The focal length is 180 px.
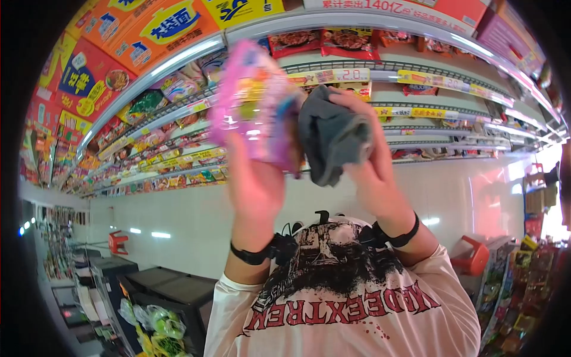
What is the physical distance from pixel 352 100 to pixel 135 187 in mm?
2586

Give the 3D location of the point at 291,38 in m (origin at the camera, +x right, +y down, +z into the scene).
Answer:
(-0.016, -0.427, 0.410)

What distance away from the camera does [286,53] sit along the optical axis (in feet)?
1.434

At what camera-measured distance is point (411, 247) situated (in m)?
0.275

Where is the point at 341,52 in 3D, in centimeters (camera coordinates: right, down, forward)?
(13.0, -37.9, 41.4)

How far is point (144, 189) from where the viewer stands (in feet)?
5.702

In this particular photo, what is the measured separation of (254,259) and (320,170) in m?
0.172

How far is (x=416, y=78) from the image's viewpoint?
40.6 cm

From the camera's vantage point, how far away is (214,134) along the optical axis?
15.5 centimetres

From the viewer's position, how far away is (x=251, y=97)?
0.564 feet

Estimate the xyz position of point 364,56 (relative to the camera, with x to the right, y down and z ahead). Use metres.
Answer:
(0.192, -0.364, 0.400)

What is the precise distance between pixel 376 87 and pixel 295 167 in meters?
0.637

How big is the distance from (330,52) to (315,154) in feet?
1.346

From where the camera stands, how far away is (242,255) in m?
0.264

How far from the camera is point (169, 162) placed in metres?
1.004

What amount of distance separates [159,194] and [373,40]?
2.292 meters

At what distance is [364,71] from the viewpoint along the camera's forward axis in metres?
0.418
